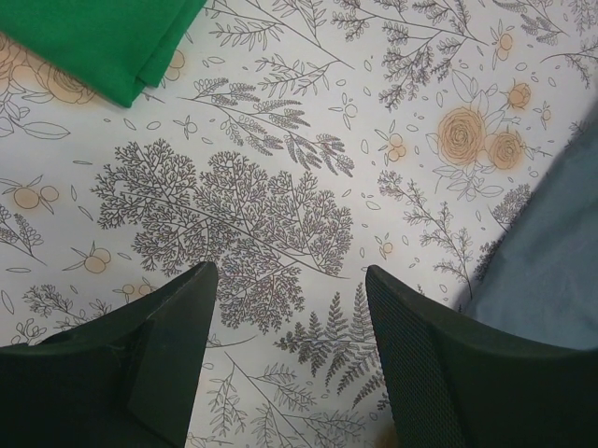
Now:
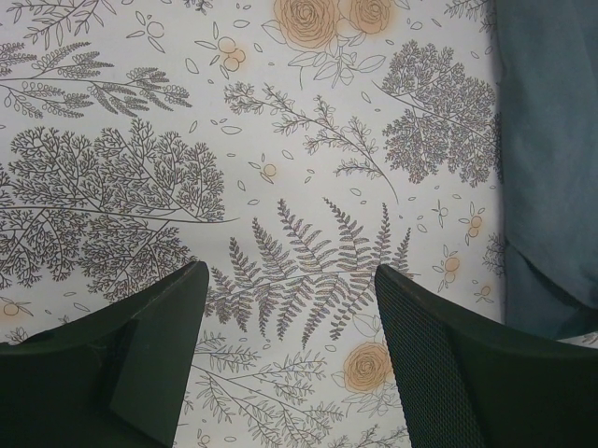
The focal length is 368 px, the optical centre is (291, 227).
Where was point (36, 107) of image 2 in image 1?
[241, 137]
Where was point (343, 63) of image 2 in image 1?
[472, 184]
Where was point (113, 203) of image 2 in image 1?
[262, 232]
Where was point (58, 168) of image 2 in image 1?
[235, 189]
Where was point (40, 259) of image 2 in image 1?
[187, 256]
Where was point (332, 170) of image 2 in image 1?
[432, 264]
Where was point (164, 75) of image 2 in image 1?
[343, 146]
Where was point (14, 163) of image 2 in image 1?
[205, 173]
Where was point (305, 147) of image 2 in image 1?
[420, 239]
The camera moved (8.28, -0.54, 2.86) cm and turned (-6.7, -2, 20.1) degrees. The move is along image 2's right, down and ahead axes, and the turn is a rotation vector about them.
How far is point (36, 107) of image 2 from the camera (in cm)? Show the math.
Same point in image 1: (241, 137)
Lens distortion: small
With the camera's turn undone = (241, 137) rotated by (6.7, 2, -20.1) degrees = (216, 113)
Parallax in x = 216 − 36 = 180 px
Pixels from centre = 216 − 291 = -75 px
Depth = (focal length × move right − pixels from centre × move ahead) ÷ parallax = (368 × 8.28 − (-75) × 2.86) ÷ 180 = (3047.04 − (-214.5)) ÷ 180 = 3261.54 ÷ 180 = 18.1 cm
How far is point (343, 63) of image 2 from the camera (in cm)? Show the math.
Same point in image 1: (472, 184)
Lens distortion: small
With the camera's turn undone = (472, 184) rotated by (6.7, 2, -20.1) degrees = (459, 74)
Parallax in x = 459 − 343 = 116 px
Pixels from centre = 459 − 291 = 168 px
Depth = (focal length × move right − pixels from centre × move ahead) ÷ parallax = (368 × 8.28 − 168 × 2.86) ÷ 116 = (3047.04 − 480.48) ÷ 116 = 2566.56 ÷ 116 = 22.1 cm
